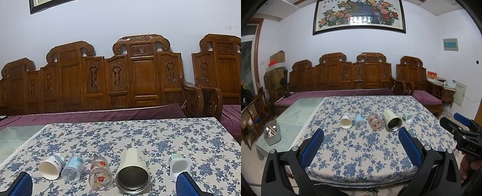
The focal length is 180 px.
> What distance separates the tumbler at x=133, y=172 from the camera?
45.0 cm
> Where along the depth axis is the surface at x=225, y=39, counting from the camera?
141.7 cm
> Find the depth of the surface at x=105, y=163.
49.0 cm
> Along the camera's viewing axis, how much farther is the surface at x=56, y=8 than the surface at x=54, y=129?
70.2 cm
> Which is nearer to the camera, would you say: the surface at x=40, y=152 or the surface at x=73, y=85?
The surface at x=40, y=152
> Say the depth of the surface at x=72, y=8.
162.8 cm
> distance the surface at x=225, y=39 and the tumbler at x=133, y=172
156.9 cm
